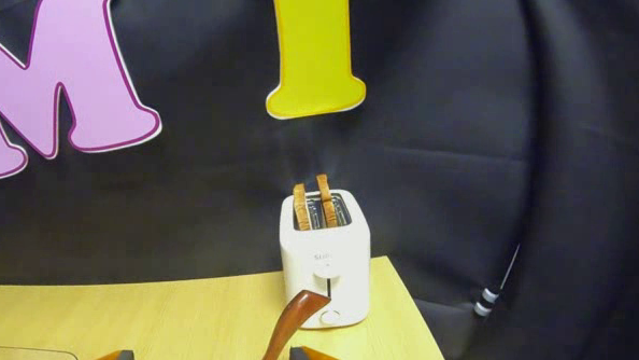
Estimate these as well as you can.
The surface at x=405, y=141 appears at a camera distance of 23 inches.
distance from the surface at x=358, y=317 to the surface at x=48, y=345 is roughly 21 inches
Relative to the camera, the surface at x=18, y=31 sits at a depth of 12 inches.
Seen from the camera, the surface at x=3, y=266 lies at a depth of 20 inches.
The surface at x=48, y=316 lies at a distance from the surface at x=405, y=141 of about 30 inches.
